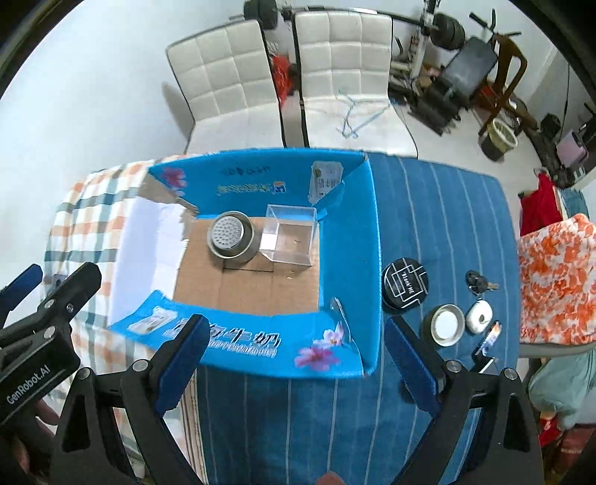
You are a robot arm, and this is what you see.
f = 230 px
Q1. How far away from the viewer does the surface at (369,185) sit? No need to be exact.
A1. Roughly 10 in.

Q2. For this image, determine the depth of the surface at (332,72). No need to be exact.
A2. Its depth is about 28 in.

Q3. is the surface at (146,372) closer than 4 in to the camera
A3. Yes

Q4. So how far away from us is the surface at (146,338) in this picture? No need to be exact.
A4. I'd say 9 in.

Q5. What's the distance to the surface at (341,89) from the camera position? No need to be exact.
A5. It's 31 in away.

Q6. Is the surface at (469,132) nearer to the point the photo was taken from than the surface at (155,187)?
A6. No

